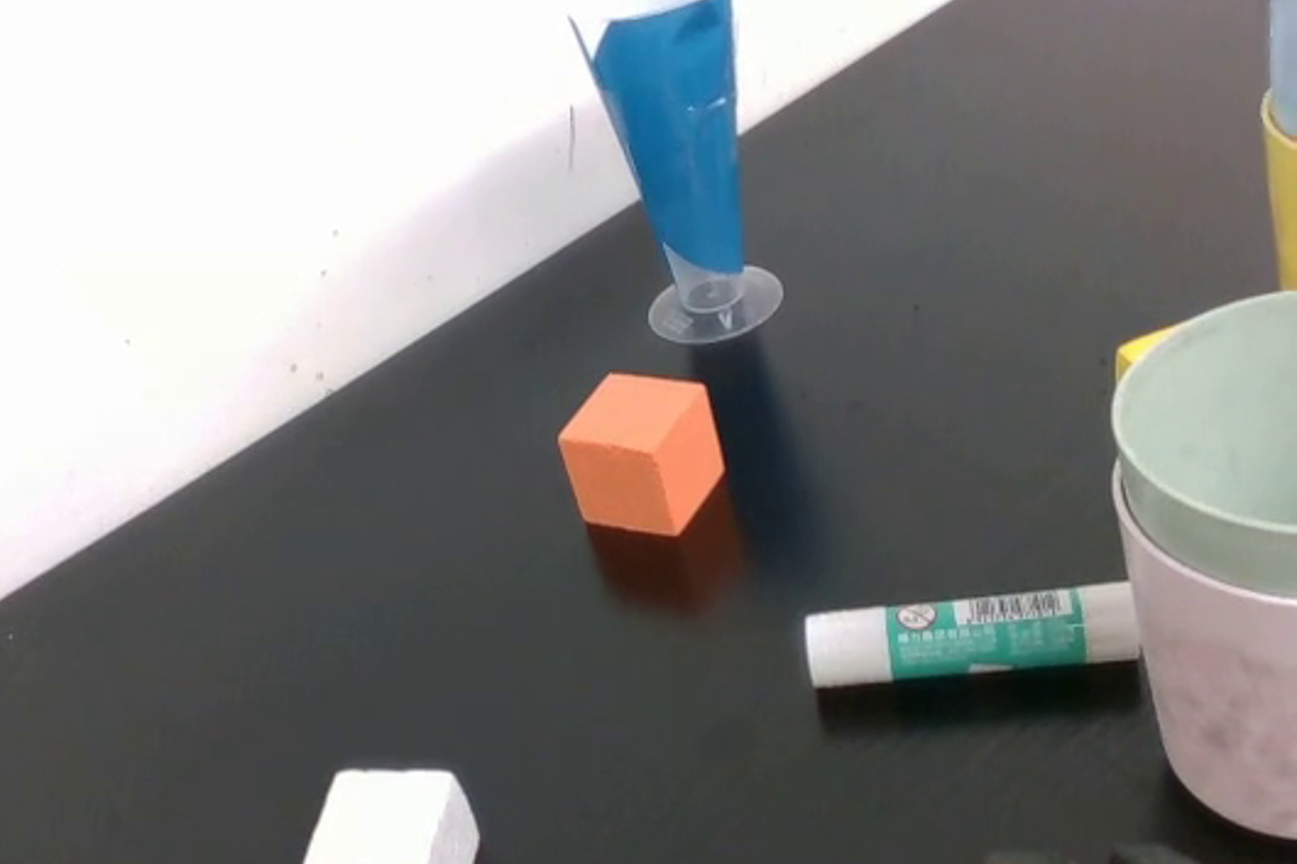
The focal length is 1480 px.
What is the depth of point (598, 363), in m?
0.598
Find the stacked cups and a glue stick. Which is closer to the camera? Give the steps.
Stacked cups: at (1229, 551), depth ≈ 28.4 cm
Glue stick: at (975, 632), depth ≈ 39.0 cm
Compare the depths: 28.4 < 39.0
Closer: stacked cups
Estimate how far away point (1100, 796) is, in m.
0.366
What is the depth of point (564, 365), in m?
0.606
